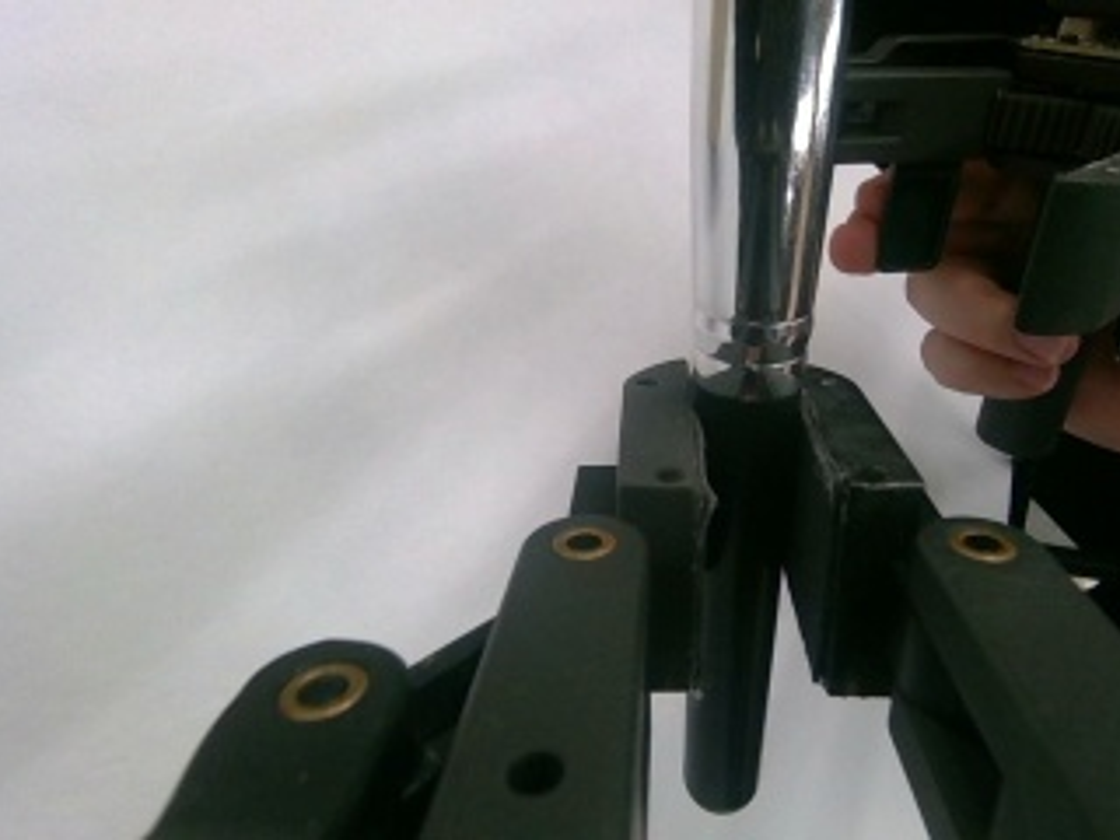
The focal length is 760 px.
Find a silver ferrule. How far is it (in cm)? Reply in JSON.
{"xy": [768, 43], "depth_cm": 7.4}
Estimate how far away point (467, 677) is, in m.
0.070
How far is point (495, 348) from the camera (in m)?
0.227
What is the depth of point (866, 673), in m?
0.082
